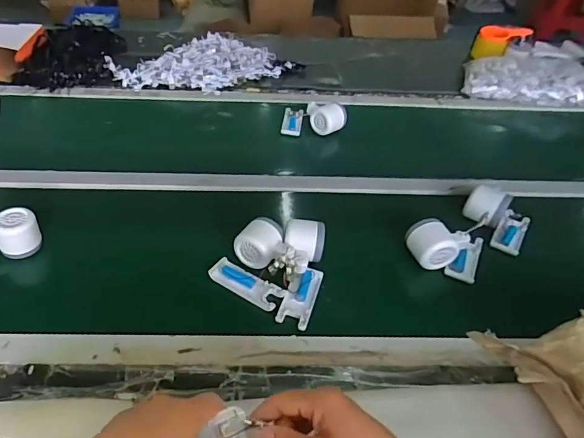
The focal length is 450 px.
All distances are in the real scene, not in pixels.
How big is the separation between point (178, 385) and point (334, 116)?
2.080 feet

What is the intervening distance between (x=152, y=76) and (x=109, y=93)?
0.11 meters

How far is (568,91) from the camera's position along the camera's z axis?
1.12 m

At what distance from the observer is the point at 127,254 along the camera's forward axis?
81.6cm

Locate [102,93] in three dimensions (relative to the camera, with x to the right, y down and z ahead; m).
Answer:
(-0.439, -0.290, 0.975)

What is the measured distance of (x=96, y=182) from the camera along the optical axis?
2.545 ft

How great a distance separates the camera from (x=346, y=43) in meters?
1.42

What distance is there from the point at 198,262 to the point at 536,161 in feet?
3.00

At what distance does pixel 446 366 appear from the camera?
1.803ft

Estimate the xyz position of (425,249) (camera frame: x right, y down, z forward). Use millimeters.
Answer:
(181, 44, 669)

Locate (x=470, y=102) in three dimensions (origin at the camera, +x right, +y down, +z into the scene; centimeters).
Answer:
(41.4, -27.8, 116.8)

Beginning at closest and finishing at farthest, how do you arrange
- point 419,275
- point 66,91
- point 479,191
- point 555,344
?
point 555,344 → point 419,275 → point 479,191 → point 66,91

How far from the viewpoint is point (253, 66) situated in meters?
1.13

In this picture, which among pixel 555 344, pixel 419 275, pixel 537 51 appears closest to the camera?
pixel 555 344

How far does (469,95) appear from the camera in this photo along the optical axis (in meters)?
1.16

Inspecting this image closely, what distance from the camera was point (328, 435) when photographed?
1.163 ft

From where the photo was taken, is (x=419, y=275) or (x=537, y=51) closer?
(x=419, y=275)

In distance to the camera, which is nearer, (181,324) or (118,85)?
(181,324)

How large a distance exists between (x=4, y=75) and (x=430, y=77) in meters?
1.08

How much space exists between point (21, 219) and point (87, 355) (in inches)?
9.05

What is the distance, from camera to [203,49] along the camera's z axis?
107.8cm

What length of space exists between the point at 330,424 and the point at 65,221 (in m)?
0.62
